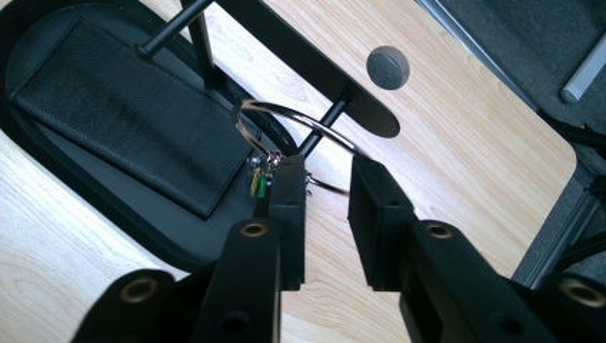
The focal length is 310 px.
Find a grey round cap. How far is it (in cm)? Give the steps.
Pixel: (386, 67)
Opposite edges: (388, 46), (388, 89)
Size in pixels = 89 - 46 = 43 px
True size ≈ 4.8 cm
Distance from the camera = focal length * true size / size in pixels = 310 * 4.8 / 43 = 34.6 cm
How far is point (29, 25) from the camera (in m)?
0.272
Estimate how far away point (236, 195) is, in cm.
29.5
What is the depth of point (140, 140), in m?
0.276
